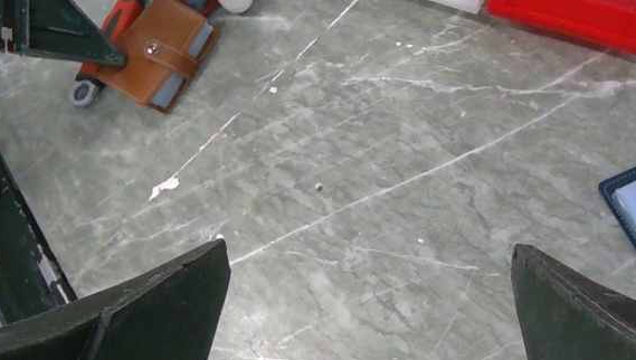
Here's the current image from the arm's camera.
[request] Roughly how far is the spot at pixel (13, 141) from the spot at pixel (477, 254) in the actual scene?
[reply] 507 millimetres.
[request] Determine whether the spot at pixel (405, 97) is positioned at a distance of less than 310 millimetres from the camera. Yes or no?
[reply] No.
[request] The spot at pixel (13, 141) or the spot at pixel (477, 254), farther from camera?
[reply] The spot at pixel (13, 141).
[request] In terms of depth, which comes first from the camera: the spot at pixel (112, 96) or the spot at pixel (580, 268)?
[reply] The spot at pixel (580, 268).
[request] Determine whether the spot at pixel (96, 92) is positioned farther from the camera than the spot at pixel (226, 321). Yes or no?
[reply] Yes.
[request] How far from the spot at pixel (226, 321) is the spot at pixel (112, 96)?
[reply] 282 millimetres.
